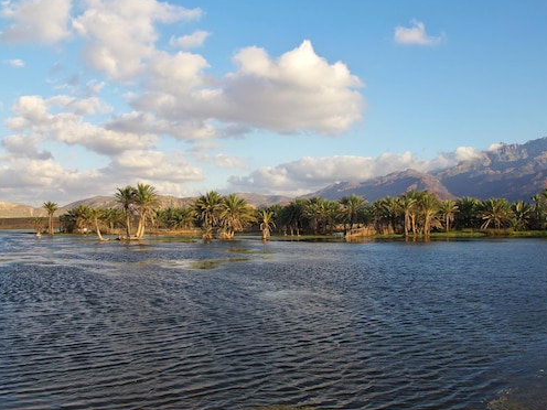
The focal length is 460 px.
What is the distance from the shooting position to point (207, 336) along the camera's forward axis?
15430 millimetres

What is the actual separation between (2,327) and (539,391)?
16.9 m

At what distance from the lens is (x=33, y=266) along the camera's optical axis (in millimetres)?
39956

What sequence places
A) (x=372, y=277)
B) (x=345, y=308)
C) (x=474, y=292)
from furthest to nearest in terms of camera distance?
(x=372, y=277) → (x=474, y=292) → (x=345, y=308)

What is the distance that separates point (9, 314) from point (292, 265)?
25.7 m

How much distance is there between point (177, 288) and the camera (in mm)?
26793

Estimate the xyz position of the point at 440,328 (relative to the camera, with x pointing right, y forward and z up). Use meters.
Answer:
(5.96, 16.54, -4.44)

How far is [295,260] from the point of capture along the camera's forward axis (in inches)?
1811

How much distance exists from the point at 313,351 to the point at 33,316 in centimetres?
1186

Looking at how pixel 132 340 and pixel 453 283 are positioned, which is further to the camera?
pixel 453 283

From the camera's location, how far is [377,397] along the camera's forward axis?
1000 cm

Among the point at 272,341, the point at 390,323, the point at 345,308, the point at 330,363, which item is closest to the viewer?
the point at 330,363

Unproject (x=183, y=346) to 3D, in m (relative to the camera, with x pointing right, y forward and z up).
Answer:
(-2.76, 14.23, -4.37)

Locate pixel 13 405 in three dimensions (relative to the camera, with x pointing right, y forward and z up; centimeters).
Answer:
(-536, 953, -414)

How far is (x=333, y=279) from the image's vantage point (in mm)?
31266

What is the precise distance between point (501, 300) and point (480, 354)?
10437mm

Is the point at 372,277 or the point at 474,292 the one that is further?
the point at 372,277

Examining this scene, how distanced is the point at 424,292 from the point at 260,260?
22.3m

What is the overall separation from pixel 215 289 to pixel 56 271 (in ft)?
54.2

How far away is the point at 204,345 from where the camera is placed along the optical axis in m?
14.3

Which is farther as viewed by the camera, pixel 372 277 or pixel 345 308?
pixel 372 277

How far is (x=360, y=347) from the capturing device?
1412 centimetres

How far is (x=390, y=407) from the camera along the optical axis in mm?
9451
